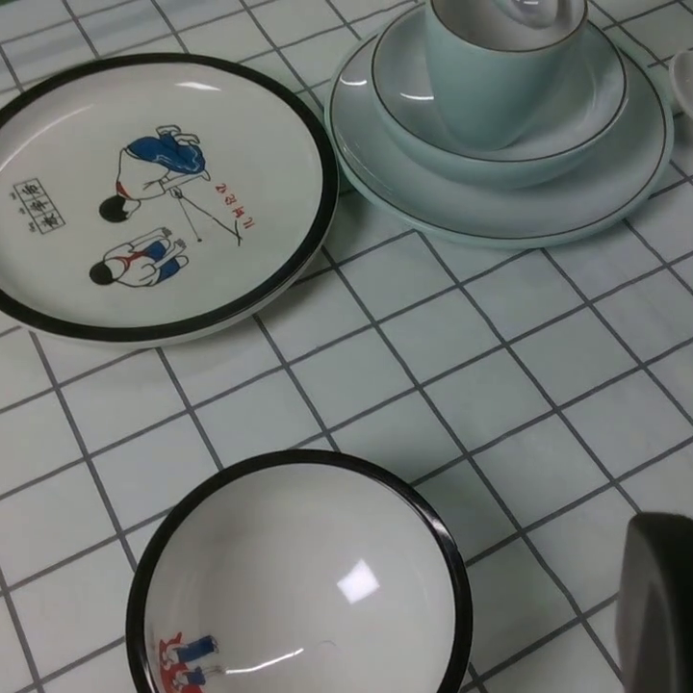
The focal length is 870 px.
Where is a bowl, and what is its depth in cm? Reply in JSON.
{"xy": [302, 595], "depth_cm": 33.3}
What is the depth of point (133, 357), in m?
0.40
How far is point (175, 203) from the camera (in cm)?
44.5
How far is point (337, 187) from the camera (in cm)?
43.7
